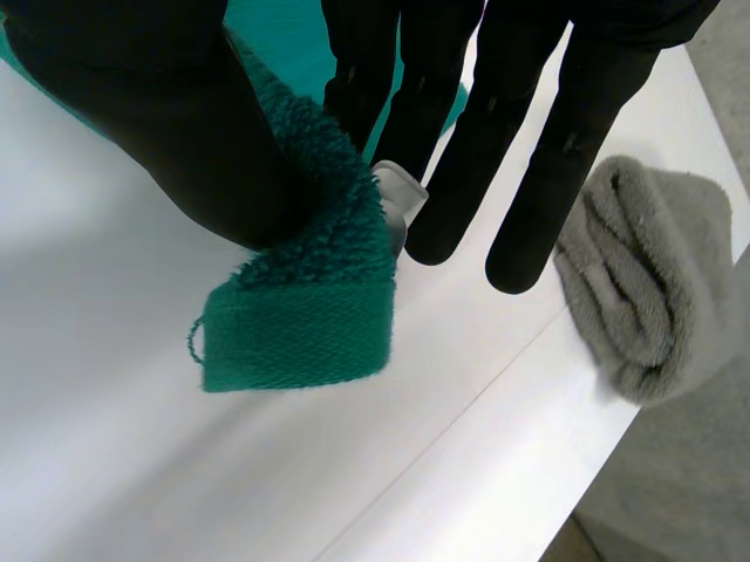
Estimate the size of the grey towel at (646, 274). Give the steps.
True size ~ 17.9 cm
Endpoints: (635, 159), (659, 404)
Size in pixels = sqrt((659 - 635)**2 + (404 - 159)**2) = 246 px
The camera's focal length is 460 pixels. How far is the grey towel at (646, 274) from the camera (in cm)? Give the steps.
Distance = focal length * true size / size in pixels = 460 * 17.9 / 246 = 33.5 cm
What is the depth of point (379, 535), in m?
0.269
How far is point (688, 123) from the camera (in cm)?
54.7
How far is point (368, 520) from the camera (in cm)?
26.7
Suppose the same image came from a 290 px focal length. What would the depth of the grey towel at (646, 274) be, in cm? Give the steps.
Distance = focal length * true size / size in pixels = 290 * 17.9 / 246 = 21.1 cm
